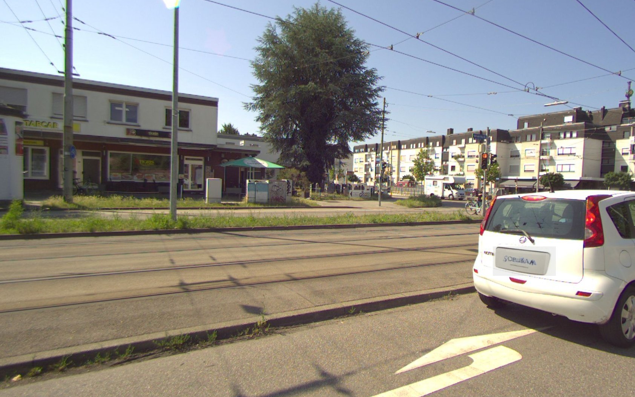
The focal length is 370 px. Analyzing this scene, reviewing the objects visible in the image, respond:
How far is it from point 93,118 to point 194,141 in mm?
6100

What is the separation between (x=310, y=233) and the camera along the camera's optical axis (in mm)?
10506

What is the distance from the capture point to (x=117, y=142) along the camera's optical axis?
86.6 ft

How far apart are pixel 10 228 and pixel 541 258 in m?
10.3

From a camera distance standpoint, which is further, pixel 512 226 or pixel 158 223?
pixel 158 223

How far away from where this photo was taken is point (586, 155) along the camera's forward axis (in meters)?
61.0

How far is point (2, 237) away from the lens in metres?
8.35

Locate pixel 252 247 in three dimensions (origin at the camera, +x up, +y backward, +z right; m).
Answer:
(-1.01, -8.08, -1.39)

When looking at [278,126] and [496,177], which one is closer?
[278,126]

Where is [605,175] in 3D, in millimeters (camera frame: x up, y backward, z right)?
(3524, -56784, 45691)

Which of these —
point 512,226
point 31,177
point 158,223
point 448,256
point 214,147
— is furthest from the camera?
point 214,147

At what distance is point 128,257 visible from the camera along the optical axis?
679cm

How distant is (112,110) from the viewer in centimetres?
3036

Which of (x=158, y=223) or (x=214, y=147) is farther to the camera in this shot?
(x=214, y=147)

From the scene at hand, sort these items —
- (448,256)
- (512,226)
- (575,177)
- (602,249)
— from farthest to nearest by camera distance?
(575,177)
(448,256)
(512,226)
(602,249)

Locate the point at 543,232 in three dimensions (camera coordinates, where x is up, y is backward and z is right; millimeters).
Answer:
(-345, -3856, 2419)

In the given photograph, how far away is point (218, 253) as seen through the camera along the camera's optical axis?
7466mm

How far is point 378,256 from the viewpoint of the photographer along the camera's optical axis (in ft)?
25.1

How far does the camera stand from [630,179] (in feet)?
192

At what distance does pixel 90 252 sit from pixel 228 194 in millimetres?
19624

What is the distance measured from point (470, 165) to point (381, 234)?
71098 mm

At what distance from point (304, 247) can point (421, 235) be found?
163 inches

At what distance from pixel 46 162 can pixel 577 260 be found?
95.7 feet
